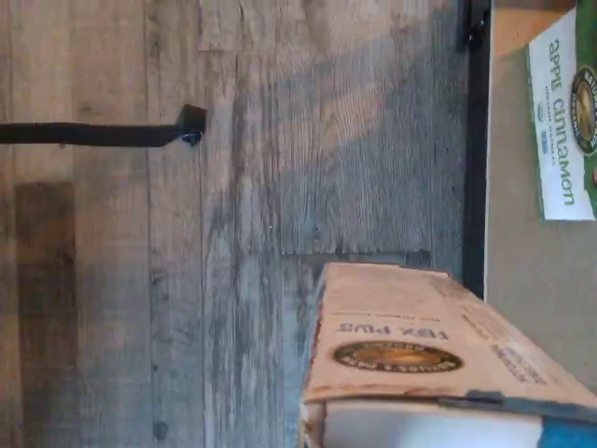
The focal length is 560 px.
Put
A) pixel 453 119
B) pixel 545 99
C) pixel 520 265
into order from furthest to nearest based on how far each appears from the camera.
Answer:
pixel 453 119
pixel 520 265
pixel 545 99

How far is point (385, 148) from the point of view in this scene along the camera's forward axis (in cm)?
48.7

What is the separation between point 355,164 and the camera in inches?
19.22

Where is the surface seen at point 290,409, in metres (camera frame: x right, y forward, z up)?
(-0.014, 0.495, -0.153)

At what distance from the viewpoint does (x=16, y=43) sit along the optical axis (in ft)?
1.650

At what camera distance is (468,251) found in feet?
1.514

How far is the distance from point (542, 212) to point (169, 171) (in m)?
0.307

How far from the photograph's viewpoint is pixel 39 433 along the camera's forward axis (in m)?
0.507

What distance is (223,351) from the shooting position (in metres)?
0.497

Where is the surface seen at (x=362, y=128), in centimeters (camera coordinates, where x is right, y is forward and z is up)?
(4.9, 48.7, 9.2)

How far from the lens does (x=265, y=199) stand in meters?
0.492

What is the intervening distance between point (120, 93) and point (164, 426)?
11.64 inches

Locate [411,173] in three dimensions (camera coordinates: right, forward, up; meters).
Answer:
(0.091, 0.486, 0.053)

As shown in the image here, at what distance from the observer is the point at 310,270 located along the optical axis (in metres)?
0.491

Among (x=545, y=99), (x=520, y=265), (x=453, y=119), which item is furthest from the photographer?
(x=453, y=119)

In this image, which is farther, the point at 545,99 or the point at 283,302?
the point at 283,302

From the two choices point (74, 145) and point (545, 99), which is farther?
point (74, 145)

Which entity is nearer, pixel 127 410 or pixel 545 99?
pixel 545 99

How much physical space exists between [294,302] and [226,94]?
19.2 cm

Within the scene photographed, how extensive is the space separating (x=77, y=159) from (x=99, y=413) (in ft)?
0.744

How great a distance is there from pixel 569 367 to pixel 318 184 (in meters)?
0.240

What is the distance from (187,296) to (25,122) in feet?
0.692

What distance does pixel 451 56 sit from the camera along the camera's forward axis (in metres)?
0.483
